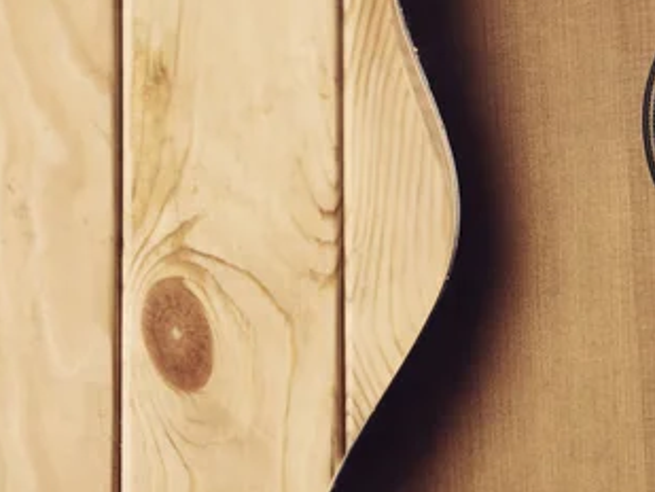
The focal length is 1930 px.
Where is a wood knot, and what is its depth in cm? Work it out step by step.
Position in the image: (176, 336)
Edges: (164, 280), (191, 393)
Apparent size = sqrt((191 - 164)^2 + (393 - 280)^2) = 116 px
Actual size ≈ 4.4 cm
Depth = focal length * actual size / apparent size = 1930 * 4.4 / 116 = 73.2 cm
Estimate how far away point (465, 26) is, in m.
0.633
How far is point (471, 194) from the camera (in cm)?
62.2
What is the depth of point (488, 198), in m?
0.623
